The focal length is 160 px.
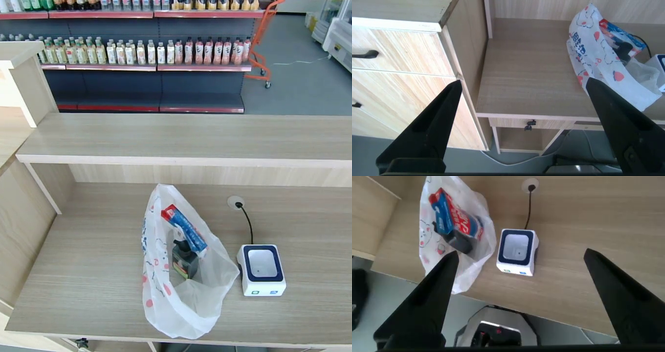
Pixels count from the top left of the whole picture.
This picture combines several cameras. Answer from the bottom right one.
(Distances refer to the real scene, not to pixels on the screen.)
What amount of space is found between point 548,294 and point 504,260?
0.483 ft

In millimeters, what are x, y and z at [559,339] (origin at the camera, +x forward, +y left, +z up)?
(1005, -328, -481)

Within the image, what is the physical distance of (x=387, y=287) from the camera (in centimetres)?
144.3

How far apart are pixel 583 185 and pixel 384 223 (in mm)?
781

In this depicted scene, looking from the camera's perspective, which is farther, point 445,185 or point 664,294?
point 445,185

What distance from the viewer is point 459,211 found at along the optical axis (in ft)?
1.53

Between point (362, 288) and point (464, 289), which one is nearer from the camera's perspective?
point (464, 289)

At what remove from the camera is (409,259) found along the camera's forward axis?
57.4cm

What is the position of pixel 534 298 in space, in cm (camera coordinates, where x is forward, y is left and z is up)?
(42.9, -7.0, -9.2)

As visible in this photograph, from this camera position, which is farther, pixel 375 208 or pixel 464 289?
pixel 375 208

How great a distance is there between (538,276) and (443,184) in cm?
40.0

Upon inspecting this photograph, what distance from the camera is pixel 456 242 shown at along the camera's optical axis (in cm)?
46.2

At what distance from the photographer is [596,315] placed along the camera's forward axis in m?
0.38

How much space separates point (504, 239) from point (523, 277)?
0.397 ft

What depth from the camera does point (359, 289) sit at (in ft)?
4.65

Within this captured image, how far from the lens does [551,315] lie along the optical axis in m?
0.41

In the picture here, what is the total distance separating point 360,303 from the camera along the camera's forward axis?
55.54 inches
